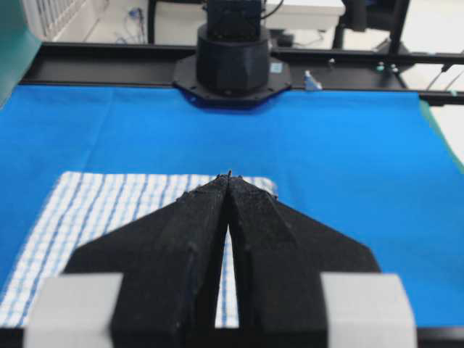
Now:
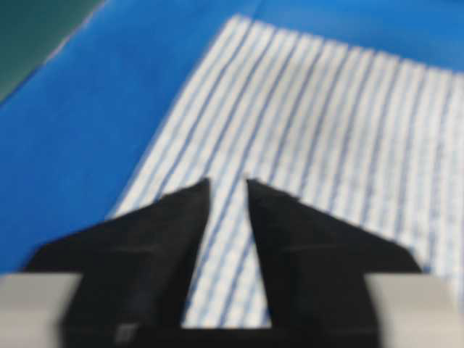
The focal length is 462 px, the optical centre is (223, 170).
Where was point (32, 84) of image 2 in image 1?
out of view
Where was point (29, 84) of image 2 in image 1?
out of view
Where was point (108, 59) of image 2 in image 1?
out of view
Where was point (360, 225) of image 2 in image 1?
moved
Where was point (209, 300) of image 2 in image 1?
out of view
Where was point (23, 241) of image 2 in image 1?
on the gripper
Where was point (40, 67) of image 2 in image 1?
out of view
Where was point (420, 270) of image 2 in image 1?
on the gripper
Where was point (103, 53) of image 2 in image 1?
out of view
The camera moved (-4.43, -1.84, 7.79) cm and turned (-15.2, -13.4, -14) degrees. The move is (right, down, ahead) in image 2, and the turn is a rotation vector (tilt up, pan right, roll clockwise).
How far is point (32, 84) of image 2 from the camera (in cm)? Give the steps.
Same point in image 1: out of view, so can't triangulate
Estimated depth ≈ 43.7 cm
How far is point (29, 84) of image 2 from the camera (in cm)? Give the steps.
Same point in image 1: out of view, so can't triangulate
Estimated depth ≈ 43.7 cm
